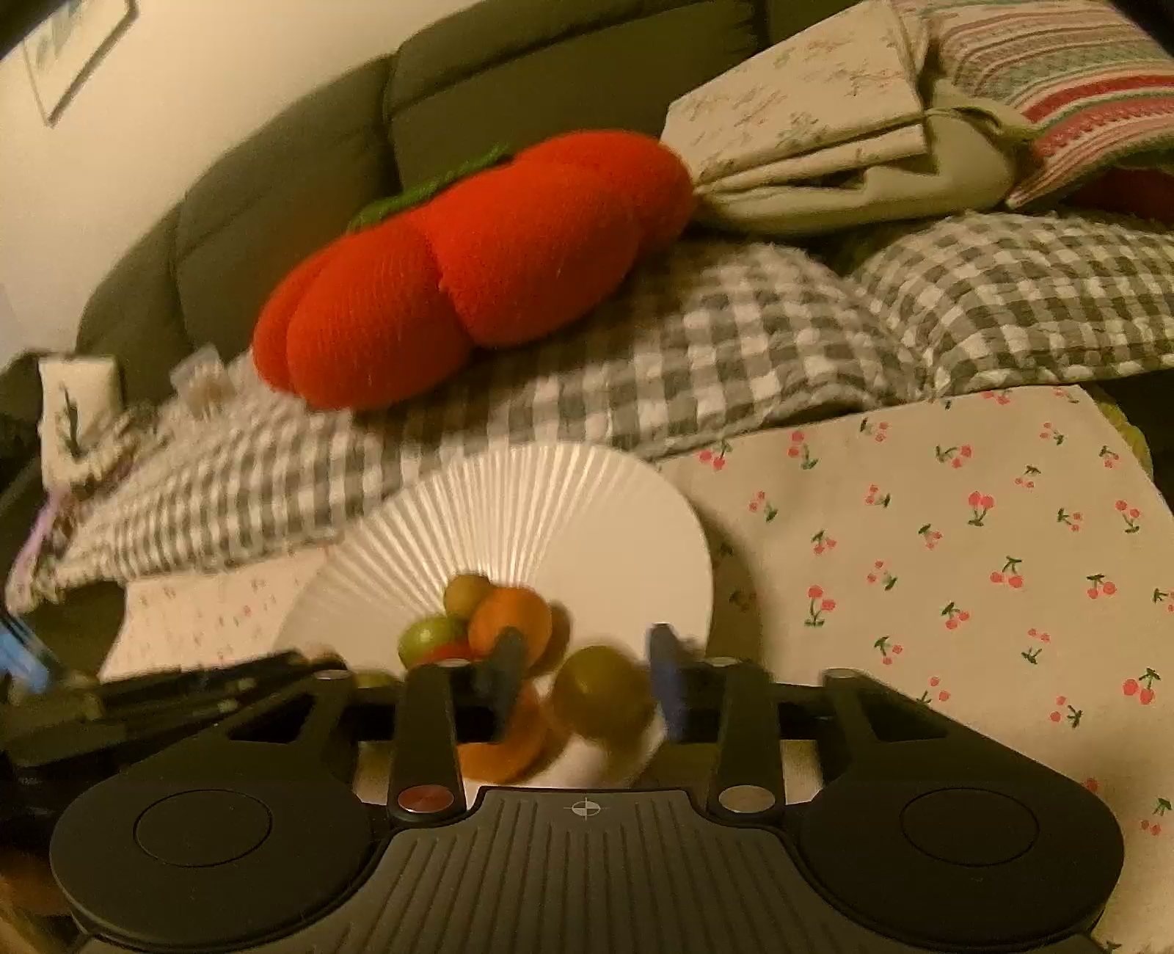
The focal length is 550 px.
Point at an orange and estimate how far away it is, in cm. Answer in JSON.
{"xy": [519, 607], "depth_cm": 21.7}
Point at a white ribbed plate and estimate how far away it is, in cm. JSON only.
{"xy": [585, 525], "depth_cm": 24.9}
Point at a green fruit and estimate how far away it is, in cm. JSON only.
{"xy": [425, 634], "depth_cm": 23.0}
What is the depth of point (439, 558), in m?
0.279
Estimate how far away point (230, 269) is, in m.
0.807
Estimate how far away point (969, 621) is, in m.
0.169
